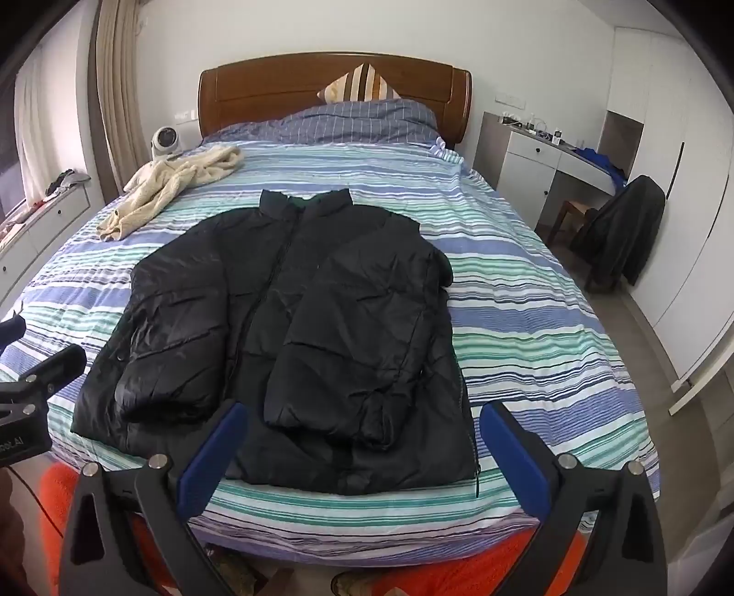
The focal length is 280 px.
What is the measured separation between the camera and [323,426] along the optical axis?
0.220 m

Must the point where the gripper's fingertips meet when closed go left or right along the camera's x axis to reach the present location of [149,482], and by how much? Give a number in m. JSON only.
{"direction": "left", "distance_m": 0.061}

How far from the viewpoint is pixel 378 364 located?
299mm

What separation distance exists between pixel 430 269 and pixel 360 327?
0.349ft

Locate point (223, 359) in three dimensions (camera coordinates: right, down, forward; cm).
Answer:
(-14.8, 4.5, 27.3)

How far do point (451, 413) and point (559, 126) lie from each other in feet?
8.051

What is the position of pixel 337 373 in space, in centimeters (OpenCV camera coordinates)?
(-2.5, 5.7, 27.9)

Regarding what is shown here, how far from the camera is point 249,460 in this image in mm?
212

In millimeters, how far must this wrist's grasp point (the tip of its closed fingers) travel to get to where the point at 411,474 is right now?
137

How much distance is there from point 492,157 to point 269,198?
5.222ft

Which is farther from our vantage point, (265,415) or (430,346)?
(430,346)

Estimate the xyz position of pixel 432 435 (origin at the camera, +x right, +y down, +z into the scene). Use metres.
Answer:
(0.063, 0.108, 0.235)

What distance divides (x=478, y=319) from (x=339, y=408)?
0.277 meters

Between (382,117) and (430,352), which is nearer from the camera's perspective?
(430,352)

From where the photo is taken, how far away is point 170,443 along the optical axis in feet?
0.703

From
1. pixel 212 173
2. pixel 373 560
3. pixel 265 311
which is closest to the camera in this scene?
pixel 373 560

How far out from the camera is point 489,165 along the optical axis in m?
1.551

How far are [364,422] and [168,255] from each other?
1.511ft

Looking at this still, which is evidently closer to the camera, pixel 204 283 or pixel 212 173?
pixel 204 283

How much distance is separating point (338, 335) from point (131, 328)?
0.309 metres

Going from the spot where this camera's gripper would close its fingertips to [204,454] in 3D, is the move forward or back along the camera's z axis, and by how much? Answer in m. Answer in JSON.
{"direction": "back", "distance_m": 0.057}

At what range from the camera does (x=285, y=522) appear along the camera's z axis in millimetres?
211

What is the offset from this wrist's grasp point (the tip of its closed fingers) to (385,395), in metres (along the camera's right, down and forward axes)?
(0.020, 0.038, 0.130)

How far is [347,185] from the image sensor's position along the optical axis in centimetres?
79.5

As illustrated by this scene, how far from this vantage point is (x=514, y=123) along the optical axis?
1.403 meters

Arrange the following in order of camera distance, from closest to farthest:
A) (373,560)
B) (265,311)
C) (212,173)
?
(373,560) → (265,311) → (212,173)

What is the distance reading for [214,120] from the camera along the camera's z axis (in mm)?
1405
